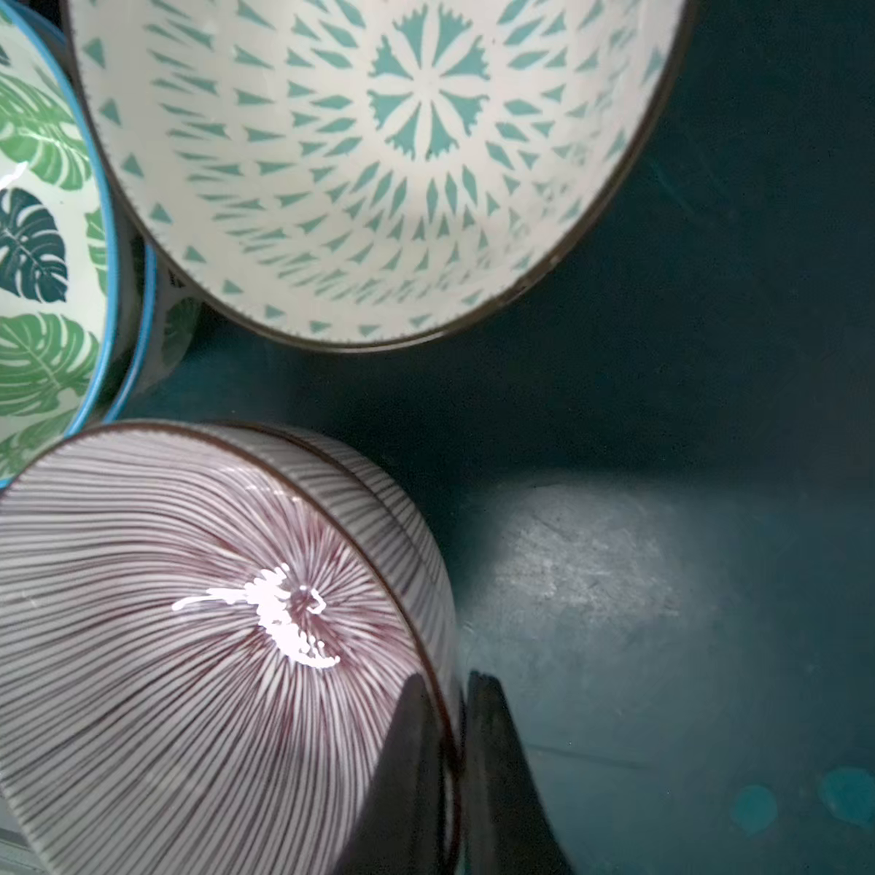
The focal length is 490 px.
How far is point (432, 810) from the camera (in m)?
0.07
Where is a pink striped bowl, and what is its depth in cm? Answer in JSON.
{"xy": [209, 606], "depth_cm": 13.4}
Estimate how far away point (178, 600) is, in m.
0.13
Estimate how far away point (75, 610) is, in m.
0.12
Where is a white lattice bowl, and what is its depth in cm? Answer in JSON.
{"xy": [364, 162], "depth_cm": 13.5}
